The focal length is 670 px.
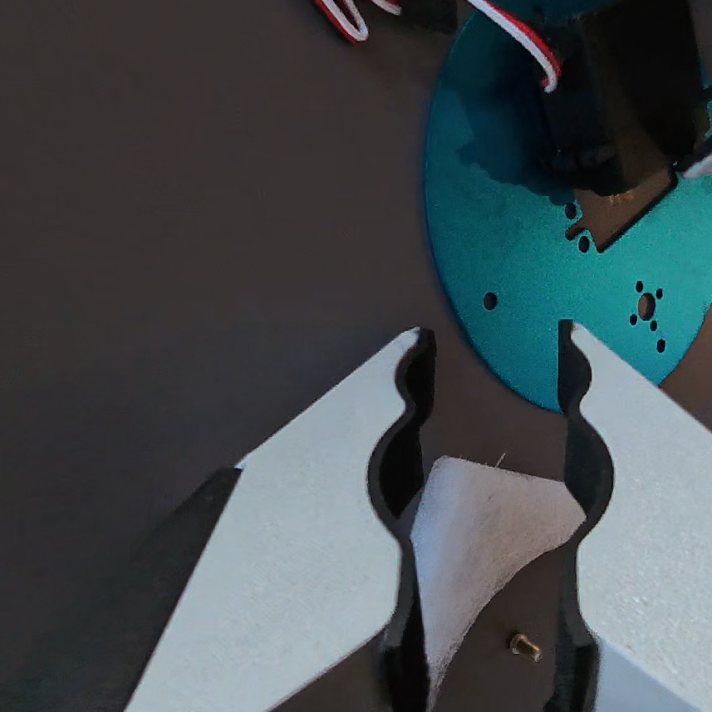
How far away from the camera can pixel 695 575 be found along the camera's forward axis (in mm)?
69

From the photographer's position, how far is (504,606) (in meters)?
0.176

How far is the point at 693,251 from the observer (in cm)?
19.7

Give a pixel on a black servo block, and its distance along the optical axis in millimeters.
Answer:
[627,88], 149 millimeters

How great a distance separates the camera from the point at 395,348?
124mm

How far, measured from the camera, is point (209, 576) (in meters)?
0.082

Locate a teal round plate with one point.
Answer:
(515, 269)
